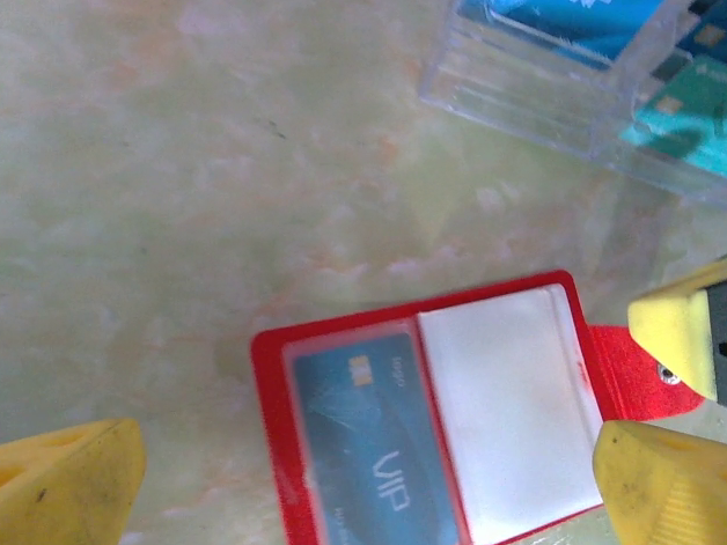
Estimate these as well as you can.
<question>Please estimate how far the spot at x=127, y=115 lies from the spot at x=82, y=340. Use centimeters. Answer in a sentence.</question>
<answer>A string stretched from the spot at x=127, y=115 to the spot at x=82, y=340 would measure 9.6 cm.</answer>
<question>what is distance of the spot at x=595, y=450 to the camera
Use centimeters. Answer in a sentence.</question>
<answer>The spot at x=595, y=450 has a depth from the camera of 9.2 cm.</answer>
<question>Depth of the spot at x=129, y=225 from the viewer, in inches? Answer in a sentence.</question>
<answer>The z-distance from the camera to the spot at x=129, y=225 is 7.2 in.</answer>
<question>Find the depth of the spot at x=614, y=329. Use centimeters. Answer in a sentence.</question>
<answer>The camera is separated from the spot at x=614, y=329 by 22.2 cm.</answer>
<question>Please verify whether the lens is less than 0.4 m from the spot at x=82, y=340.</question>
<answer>Yep.</answer>
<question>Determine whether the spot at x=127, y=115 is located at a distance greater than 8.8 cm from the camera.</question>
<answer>Yep.</answer>
